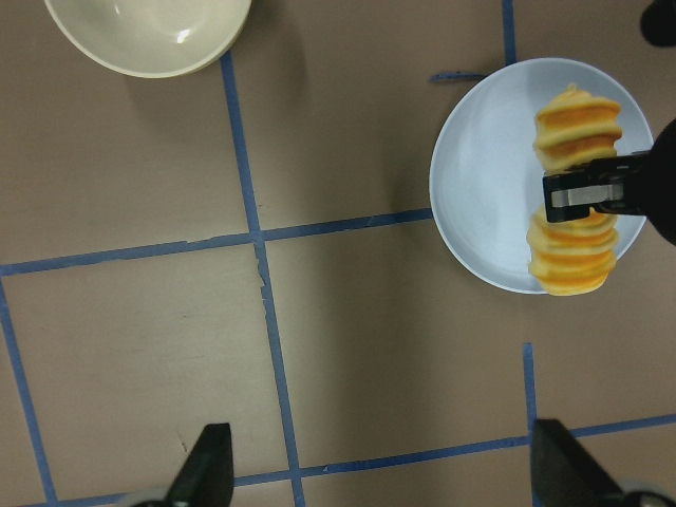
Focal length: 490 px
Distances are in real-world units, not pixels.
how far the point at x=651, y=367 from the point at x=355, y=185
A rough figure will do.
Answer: About 344 mm.
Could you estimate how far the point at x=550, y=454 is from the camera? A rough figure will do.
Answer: About 131 mm.
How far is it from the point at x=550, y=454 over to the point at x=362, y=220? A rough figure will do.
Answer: Around 329 mm.
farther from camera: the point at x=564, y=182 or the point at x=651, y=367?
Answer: The point at x=651, y=367 is further.
